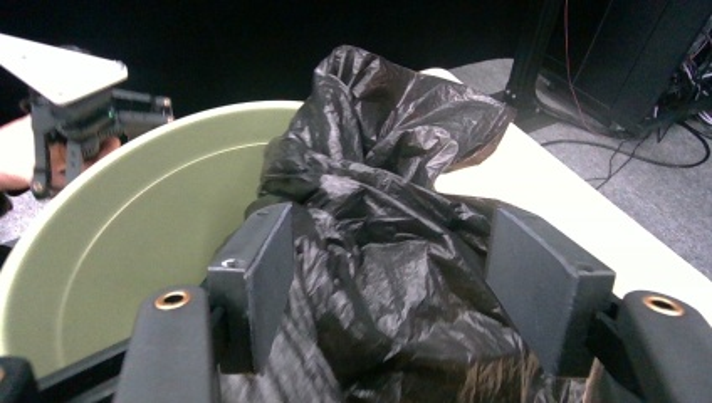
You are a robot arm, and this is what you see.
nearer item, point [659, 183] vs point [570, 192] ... Point [570, 192]
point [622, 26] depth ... 127.3 cm
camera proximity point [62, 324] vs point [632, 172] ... Point [62, 324]
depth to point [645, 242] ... 38.9 cm
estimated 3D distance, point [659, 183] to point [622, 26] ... 59.3 cm
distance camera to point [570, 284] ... 6.7 cm
